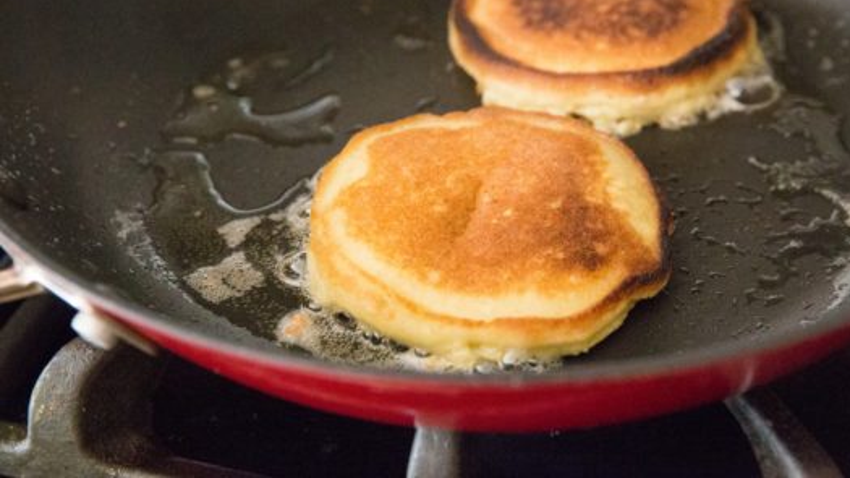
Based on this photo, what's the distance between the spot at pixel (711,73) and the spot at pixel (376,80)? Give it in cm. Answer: 11.2 cm
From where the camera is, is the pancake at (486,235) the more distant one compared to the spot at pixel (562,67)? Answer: no
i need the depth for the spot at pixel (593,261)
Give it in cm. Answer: 49.5 cm
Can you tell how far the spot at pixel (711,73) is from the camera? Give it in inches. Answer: 22.9 in
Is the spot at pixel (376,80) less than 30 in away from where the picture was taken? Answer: yes
